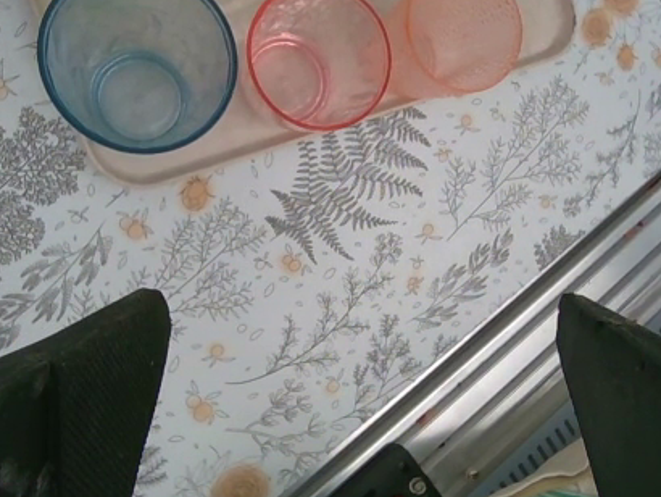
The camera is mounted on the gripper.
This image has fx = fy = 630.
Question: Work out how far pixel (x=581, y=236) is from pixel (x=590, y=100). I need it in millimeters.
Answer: ~113 millimeters

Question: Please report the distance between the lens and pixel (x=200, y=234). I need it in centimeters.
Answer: ~42.9 centimeters

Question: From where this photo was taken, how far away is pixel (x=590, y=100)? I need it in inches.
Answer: ~20.2 inches

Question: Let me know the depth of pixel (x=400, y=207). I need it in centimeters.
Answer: ~47.0 centimeters

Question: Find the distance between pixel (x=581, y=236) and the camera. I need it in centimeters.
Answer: ~52.0 centimeters

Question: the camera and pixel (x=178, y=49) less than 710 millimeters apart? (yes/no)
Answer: yes

